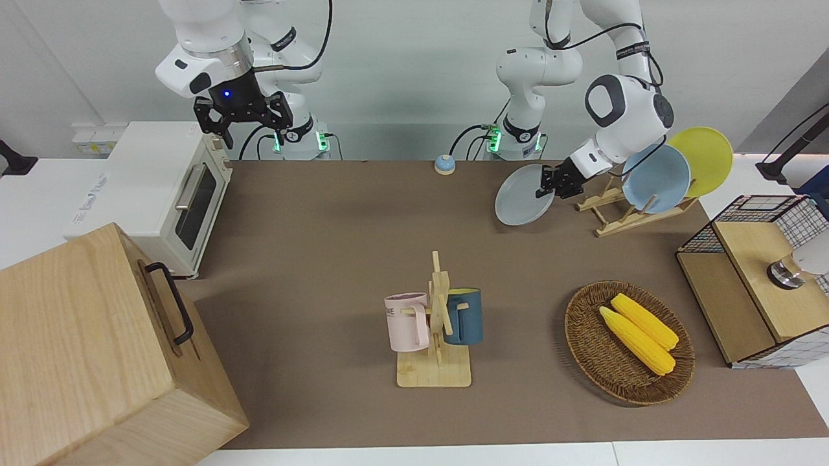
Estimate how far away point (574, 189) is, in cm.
100.7
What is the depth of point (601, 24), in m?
0.876
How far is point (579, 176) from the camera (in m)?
0.920
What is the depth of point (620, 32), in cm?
88.0
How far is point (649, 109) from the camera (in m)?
0.766
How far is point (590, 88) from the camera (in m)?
0.853
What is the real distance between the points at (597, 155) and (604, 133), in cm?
4.7
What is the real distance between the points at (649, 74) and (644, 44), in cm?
6.4
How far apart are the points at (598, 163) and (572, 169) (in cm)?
7.4
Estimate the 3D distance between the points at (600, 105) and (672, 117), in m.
0.136
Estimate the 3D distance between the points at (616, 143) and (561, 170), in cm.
14.5
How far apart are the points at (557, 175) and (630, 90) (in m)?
0.235
